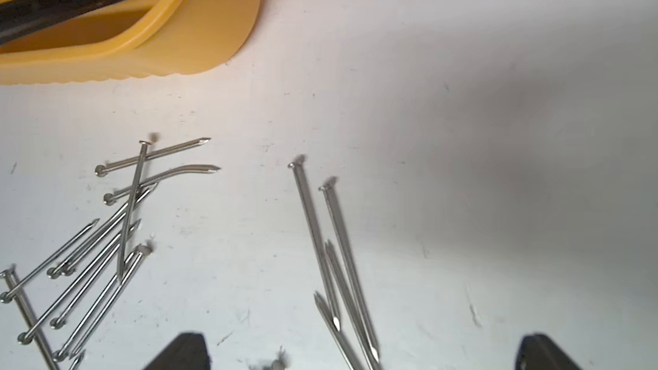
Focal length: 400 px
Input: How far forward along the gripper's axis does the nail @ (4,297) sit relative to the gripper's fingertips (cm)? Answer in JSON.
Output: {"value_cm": 10.5}
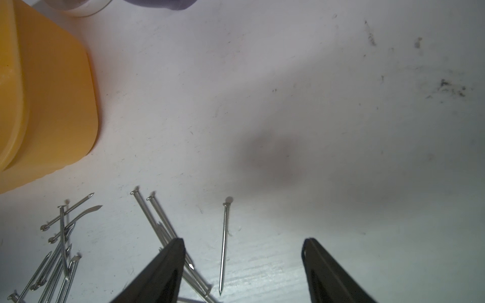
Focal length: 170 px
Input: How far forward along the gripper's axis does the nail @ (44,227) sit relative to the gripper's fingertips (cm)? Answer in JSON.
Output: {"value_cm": 7.2}
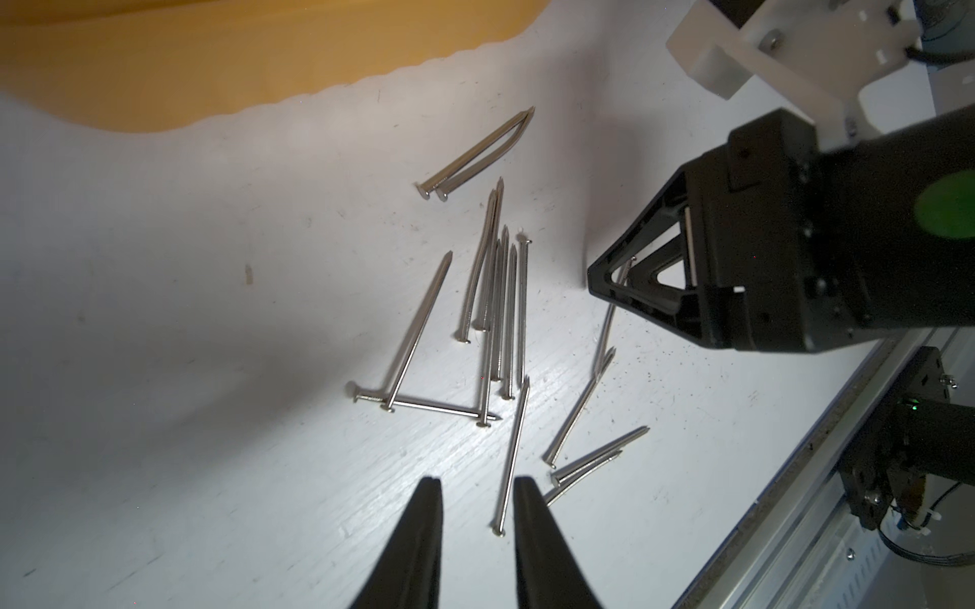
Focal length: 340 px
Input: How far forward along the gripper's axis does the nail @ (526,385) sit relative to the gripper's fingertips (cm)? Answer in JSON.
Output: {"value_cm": 8.0}
